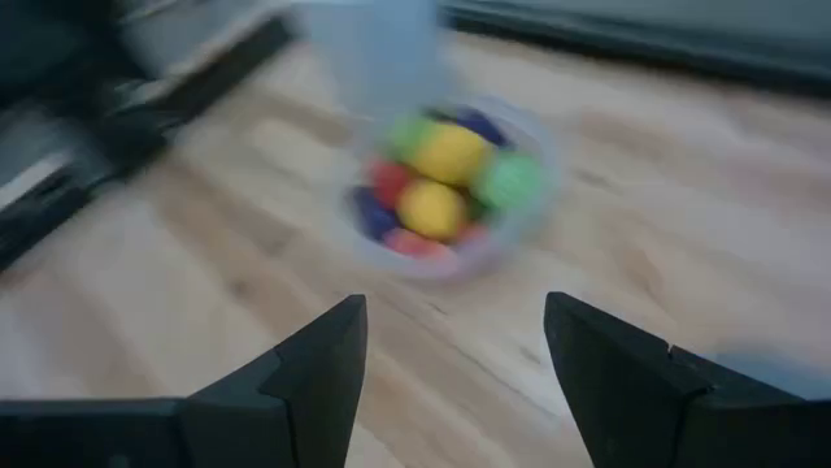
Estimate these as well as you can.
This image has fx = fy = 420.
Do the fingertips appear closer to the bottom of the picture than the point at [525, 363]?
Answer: no
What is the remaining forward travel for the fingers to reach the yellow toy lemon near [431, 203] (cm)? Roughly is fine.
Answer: 20 cm
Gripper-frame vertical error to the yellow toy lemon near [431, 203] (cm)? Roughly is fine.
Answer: down by 3 cm
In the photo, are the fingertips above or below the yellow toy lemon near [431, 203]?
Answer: below
